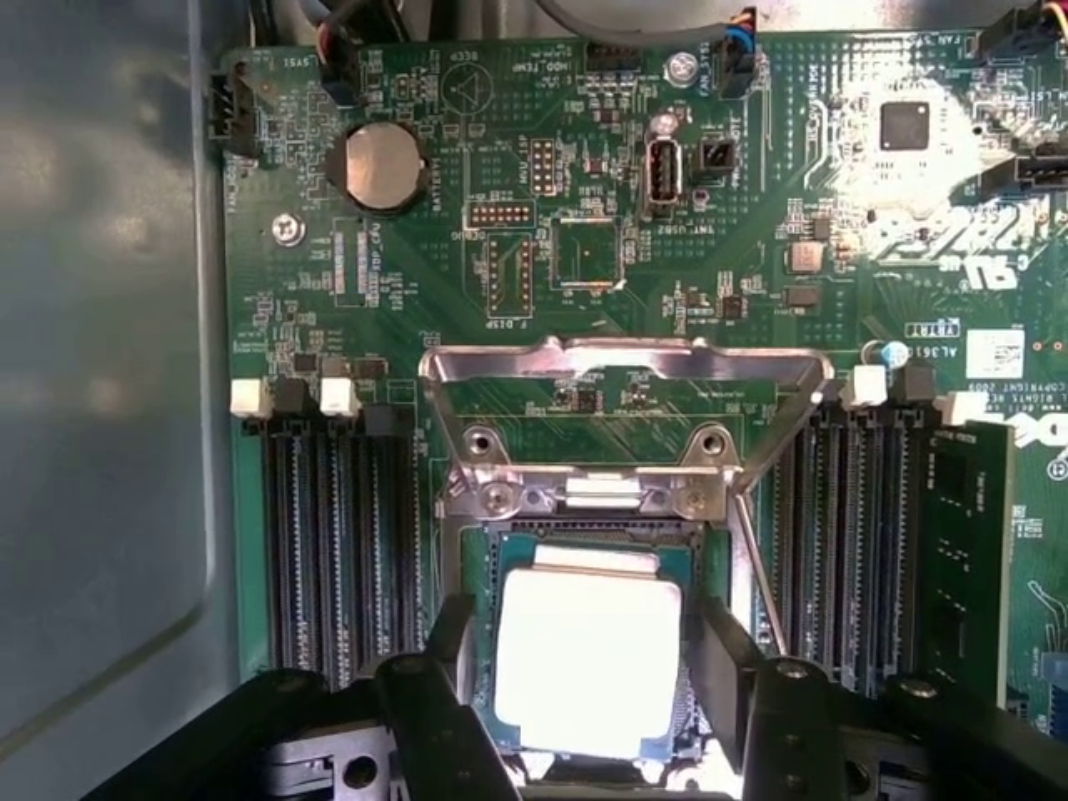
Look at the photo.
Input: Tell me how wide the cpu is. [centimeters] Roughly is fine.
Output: About 4 centimeters
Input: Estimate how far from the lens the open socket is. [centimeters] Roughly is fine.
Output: About 16 centimeters
